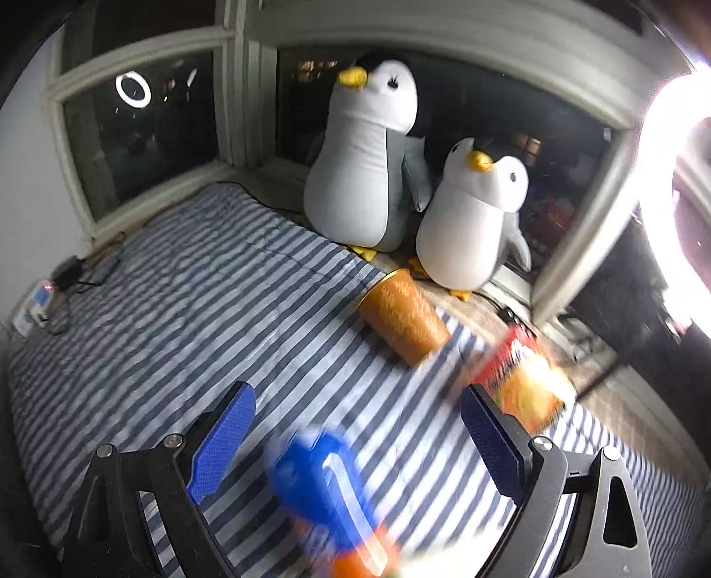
| distance from the blue-orange juice carton @ 309,464 to the orange-gold patterned cup @ 393,307 | 163 millimetres. |
| width of the orange-gold patterned cup | 59 millimetres. |
| farther object (the blue-orange juice carton | the orange-gold patterned cup) | The orange-gold patterned cup. |
| the orange-gold patterned cup span | 86 millimetres. |
